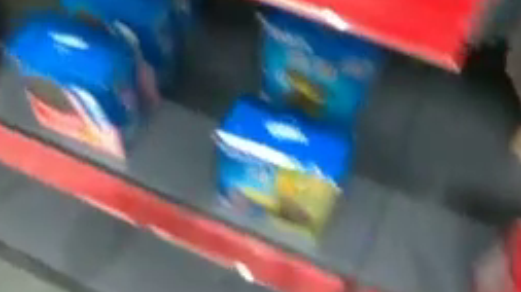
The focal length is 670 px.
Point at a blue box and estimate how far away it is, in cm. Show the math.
Position in the image: (283, 153)
Edges: (216, 144), (342, 188)
Apparent size = sqrt((342 - 216)^2 + (188 - 144)^2) = 133 px
True size: about 10.3 cm
Depth = focal length * true size / apparent size = 670 * 10.3 / 133 = 51.9 cm
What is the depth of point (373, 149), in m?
0.649
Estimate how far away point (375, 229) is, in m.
0.605
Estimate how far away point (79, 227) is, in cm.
104.5
